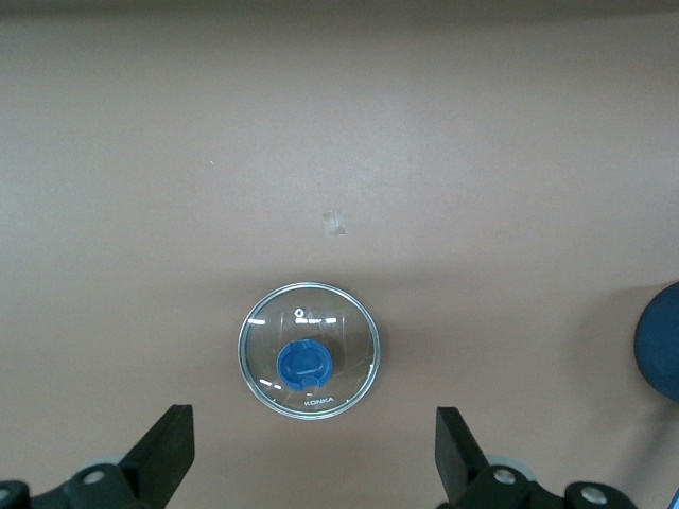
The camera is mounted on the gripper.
sideways offset the lid near (x=310, y=339) vs gripper
Answer in inches. Round it. Use a full sentence. Compared with the fingertips, the lid near (x=310, y=339) sits off to the side by 1 inch to the left.
Which way should I jog the tool to line it up with the blue knob near (x=305, y=361), left or right? Use a full sentence. To grasp the blue knob near (x=305, y=361), the jaws have to slide left.
I'd like the distance from the camera to the blue knob near (x=305, y=361). Answer in inches. Round it. Use a full sentence. The blue knob near (x=305, y=361) sits 18 inches from the camera.
What distance along the pointing axis separates the jaws from the lid near (x=310, y=339) (inches)? Round it. Use a full sentence. Measured along the approach axis, the fingertips are short of the lid near (x=310, y=339) by 11 inches.
